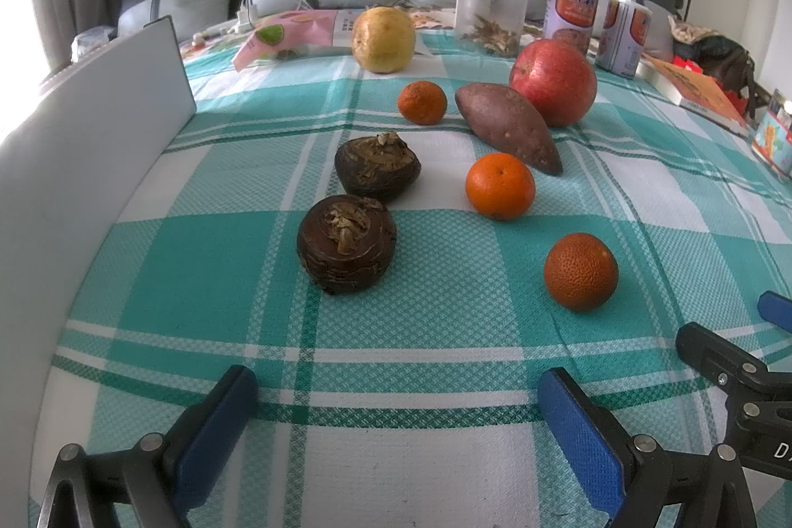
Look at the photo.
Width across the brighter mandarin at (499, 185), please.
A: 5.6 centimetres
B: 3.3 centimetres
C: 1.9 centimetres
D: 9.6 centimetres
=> B
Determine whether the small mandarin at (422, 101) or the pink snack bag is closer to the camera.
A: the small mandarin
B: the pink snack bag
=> A
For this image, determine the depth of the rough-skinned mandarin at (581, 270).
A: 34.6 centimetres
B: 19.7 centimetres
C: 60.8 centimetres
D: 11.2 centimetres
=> D
